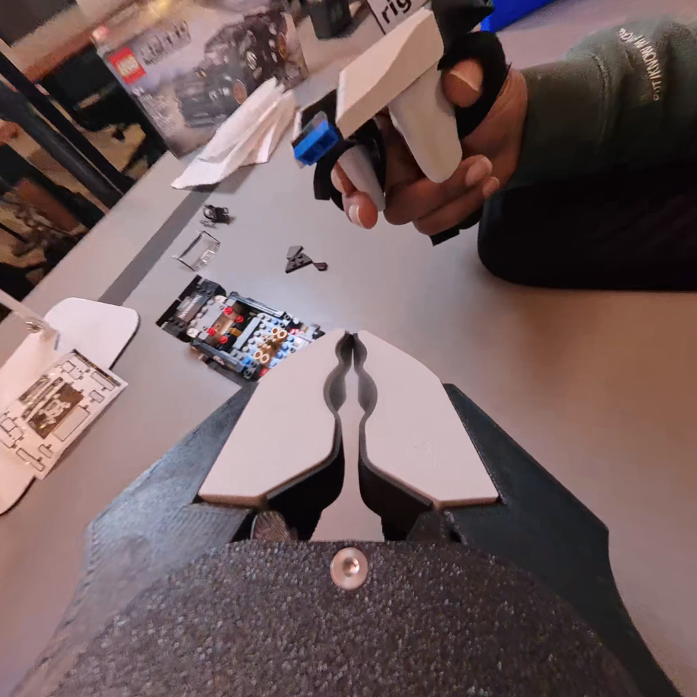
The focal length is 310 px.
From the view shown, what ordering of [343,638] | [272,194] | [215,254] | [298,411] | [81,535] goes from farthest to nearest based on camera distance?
[272,194] > [215,254] > [81,535] > [298,411] > [343,638]

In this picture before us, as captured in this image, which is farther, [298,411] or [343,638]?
[298,411]

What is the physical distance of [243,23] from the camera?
451 mm

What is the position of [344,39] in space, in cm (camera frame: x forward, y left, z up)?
(59.7, 0.7, 58.0)

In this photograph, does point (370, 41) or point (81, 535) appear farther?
point (370, 41)

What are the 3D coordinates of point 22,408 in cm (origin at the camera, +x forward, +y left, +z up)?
(31.1, 32.2, -6.0)

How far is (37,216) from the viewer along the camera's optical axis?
1862 millimetres

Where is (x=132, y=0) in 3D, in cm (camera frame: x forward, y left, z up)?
(132.9, 88.7, 143.1)

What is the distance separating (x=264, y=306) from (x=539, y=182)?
25.8 centimetres

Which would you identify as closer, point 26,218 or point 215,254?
point 215,254

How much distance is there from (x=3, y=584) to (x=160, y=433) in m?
0.157

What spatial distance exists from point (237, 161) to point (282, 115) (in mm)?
114

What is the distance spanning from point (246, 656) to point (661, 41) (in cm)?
32.5

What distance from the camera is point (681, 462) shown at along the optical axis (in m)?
0.164

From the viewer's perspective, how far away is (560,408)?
0.194m

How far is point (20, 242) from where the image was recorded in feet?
7.448

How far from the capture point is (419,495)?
63 mm

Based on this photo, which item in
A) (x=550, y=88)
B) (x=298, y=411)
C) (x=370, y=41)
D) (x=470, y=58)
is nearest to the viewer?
(x=298, y=411)

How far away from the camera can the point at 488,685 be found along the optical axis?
3.7cm

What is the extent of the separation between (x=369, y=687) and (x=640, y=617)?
193mm

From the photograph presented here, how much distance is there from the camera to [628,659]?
0.137ft

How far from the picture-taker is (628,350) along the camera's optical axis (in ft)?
0.649

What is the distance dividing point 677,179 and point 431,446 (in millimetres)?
303
